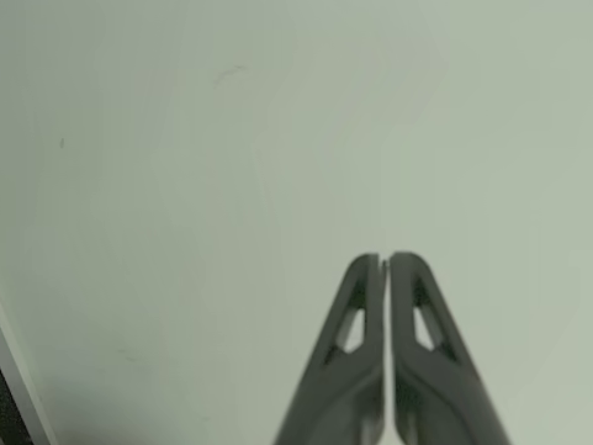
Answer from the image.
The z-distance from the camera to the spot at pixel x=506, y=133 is 56.4 centimeters.
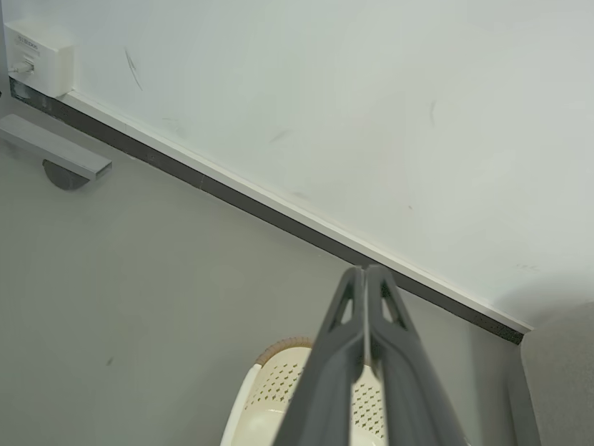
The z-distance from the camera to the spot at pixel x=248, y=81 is 61.2 centimeters.
